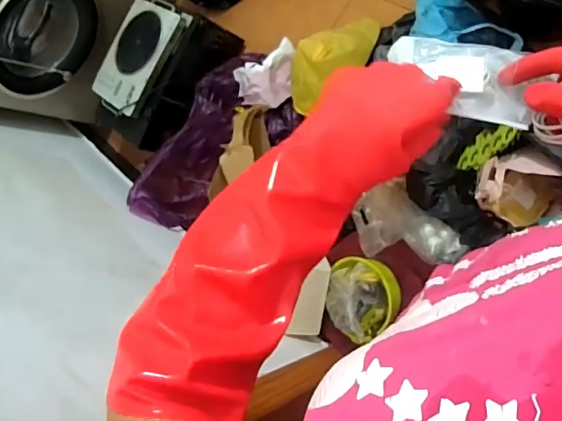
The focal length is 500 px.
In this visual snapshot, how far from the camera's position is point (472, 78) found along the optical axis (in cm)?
40.5

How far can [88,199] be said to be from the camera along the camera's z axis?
5.256 ft

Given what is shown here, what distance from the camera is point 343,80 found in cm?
38.8

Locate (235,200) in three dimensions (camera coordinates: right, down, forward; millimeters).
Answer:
(-35, -8, 382)

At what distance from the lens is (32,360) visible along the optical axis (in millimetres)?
809

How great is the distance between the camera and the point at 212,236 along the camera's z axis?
38.1 cm

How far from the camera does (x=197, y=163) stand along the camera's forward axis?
1.880m

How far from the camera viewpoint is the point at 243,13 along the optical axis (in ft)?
6.023

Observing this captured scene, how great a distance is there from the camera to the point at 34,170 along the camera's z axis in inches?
64.02

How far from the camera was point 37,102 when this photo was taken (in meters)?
1.863

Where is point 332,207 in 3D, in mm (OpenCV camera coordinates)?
(38, -2, 375)
